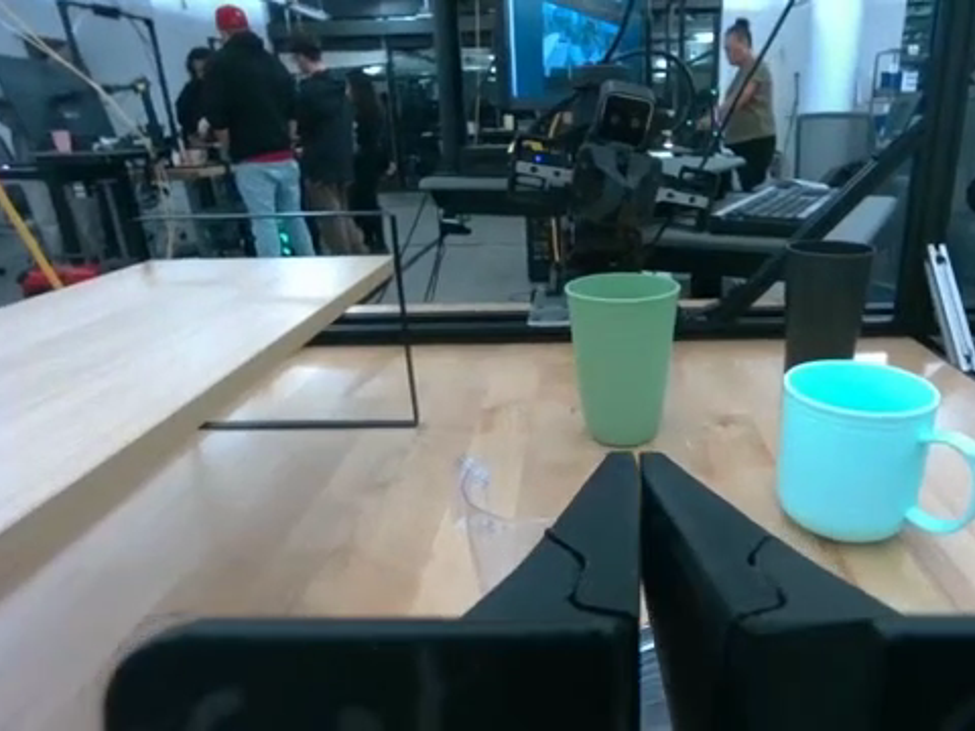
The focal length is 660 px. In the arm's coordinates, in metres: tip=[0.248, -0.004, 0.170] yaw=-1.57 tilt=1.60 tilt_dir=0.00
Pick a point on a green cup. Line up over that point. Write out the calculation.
Green cup: pixel (622, 356)
Where the gripper would land: below the image
Error right in the image ≈ 0.021 m
Error up in the image ≈ 0.363 m
Image right, in the arm's axes = (cos(yaw), sin(yaw)) = (cos(-1.57), sin(-1.57)) = (0.001, -1.000)
Image up, in the arm's axes = (-sin(yaw), cos(yaw)) = (1.000, 0.001)
Move = error right * image right + error up * image up = 0.021 * (0.001, -1.000) + 0.363 * (1.000, 0.001) = (0.363, -0.021) m
Goal = tip + move = (0.248, -0.004) + (0.363, -0.021) = (0.611, -0.025) m
Length of the move = sqrt(0.363^2 + (-0.021)^2) = 0.364 m
Lined up before moving (within 0.02 m)? 0.364 >= 0.02, so no
